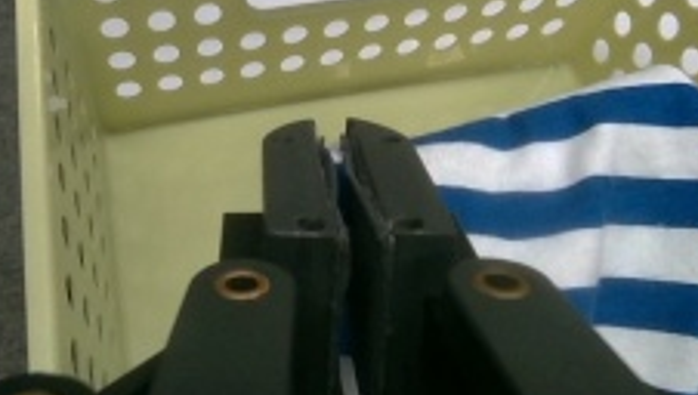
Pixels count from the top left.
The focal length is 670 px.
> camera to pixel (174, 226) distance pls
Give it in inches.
9.1 inches
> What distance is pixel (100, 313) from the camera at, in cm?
18.0 centimeters
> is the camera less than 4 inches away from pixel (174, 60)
no
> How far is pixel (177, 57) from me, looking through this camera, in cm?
22.2 centimeters
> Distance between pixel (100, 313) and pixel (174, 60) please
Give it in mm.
90 millimeters
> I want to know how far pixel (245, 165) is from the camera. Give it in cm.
24.6 centimeters
